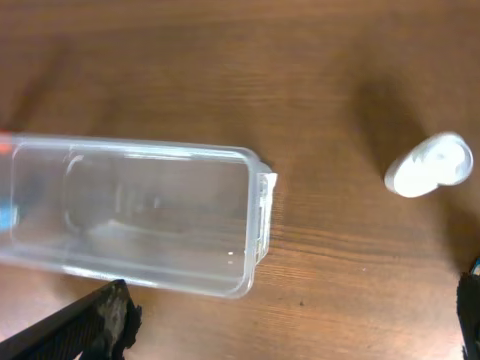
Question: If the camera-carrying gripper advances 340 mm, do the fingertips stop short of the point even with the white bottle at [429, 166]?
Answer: Nope.

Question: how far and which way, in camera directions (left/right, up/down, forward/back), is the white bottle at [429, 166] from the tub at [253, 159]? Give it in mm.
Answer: 129 mm right, 8 mm down, 53 mm back.

